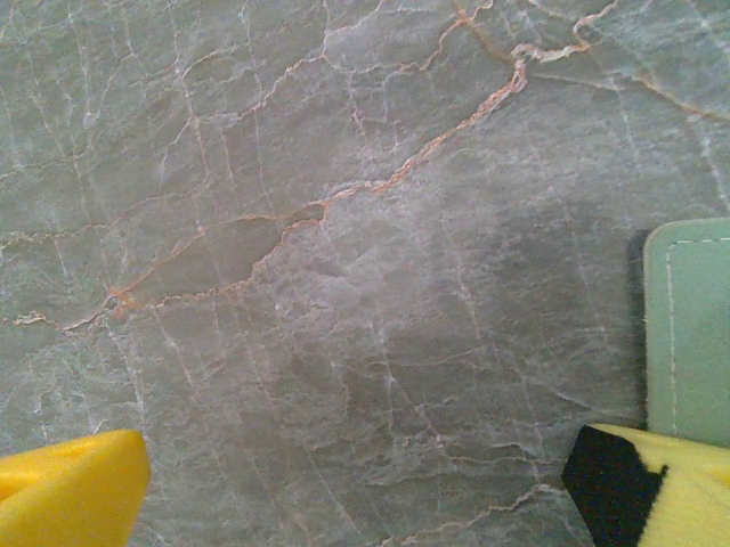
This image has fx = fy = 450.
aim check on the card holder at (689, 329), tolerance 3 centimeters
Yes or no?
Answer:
No
